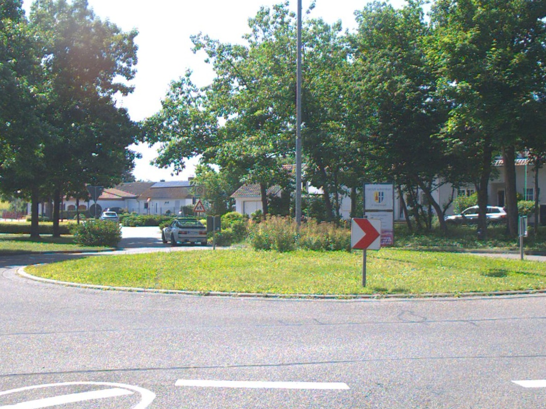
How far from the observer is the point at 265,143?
3679cm

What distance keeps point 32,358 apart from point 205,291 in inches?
208

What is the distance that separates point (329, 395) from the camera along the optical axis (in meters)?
6.44

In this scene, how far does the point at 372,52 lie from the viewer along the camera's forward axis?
1487 inches

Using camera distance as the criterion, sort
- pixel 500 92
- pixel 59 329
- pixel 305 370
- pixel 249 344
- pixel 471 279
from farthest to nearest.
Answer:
pixel 500 92, pixel 471 279, pixel 59 329, pixel 249 344, pixel 305 370

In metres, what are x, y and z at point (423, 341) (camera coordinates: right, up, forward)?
(1.68, -1.47, 8.98)

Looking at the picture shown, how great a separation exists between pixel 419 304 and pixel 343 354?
13.8ft

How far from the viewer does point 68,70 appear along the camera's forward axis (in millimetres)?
42173

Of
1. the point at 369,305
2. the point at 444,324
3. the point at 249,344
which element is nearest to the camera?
the point at 249,344

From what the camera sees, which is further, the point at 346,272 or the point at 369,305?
the point at 346,272

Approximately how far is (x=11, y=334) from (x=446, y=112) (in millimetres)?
28765

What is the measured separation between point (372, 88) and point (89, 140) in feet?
49.9

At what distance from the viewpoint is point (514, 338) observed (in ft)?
30.4

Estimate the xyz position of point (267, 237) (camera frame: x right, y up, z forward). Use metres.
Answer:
(-0.15, -0.77, 19.52)

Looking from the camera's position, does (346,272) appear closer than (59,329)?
No

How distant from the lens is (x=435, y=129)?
3667cm

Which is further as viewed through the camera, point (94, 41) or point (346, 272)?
point (94, 41)

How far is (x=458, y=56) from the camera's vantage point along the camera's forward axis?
31.4 m

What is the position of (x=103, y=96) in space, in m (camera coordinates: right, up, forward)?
(-10.34, 6.31, 48.21)

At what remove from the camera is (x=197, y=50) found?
44.4m

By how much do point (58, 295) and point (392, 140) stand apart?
27522 mm

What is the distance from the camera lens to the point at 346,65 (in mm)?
43506

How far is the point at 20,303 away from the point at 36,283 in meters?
2.92
